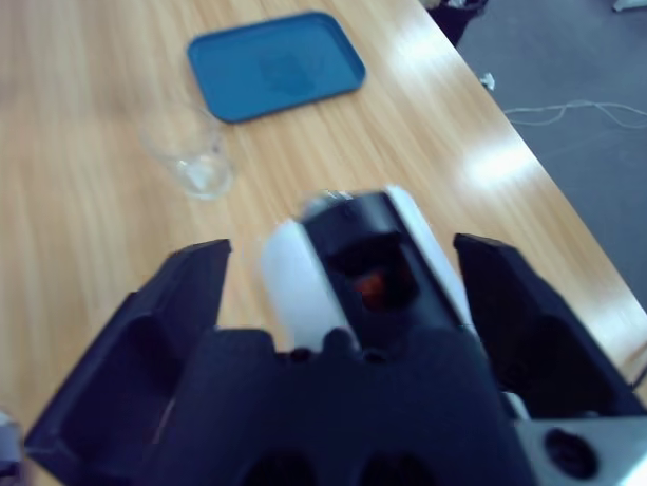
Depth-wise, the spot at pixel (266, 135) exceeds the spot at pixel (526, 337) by 373 millimeters.
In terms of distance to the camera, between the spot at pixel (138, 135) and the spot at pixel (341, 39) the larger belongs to the spot at pixel (341, 39).
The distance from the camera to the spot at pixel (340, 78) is 491 millimeters.
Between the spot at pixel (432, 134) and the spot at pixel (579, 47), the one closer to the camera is the spot at pixel (432, 134).
